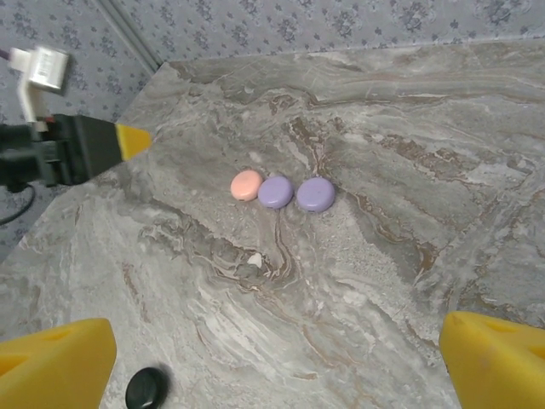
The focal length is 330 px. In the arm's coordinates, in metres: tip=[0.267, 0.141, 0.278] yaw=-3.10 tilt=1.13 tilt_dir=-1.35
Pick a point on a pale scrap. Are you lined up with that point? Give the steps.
Pale scrap: at (254, 258)
Where the gripper would land if lowered straight down: below the image
Offset right in the image ~ -0.128 m
Offset up in the image ~ 0.177 m
Image right, in the arm's axes = (cos(yaw), sin(yaw)) = (cos(-3.10), sin(-3.10)) = (-0.999, -0.042)
Image up, in the arm's axes = (-sin(yaw), cos(yaw)) = (0.042, -0.999)
Move = offset right * image right + offset up * image up = -0.128 * (-0.999, -0.042) + 0.177 * (0.042, -0.999) = (0.135, -0.171) m
New position = tip + move = (0.267, 0.141) + (0.135, -0.171) = (0.402, -0.030) m
Length of the move = sqrt(0.135**2 + (-0.171)**2) = 0.218 m
Lined up (within 0.02 m)? 0.218 >= 0.02, so no
